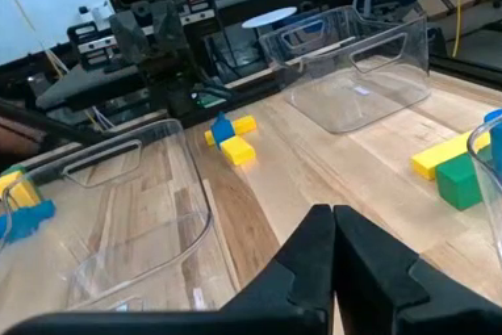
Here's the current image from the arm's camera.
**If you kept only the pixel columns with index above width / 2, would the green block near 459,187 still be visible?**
yes

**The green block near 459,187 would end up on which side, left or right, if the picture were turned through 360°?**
right

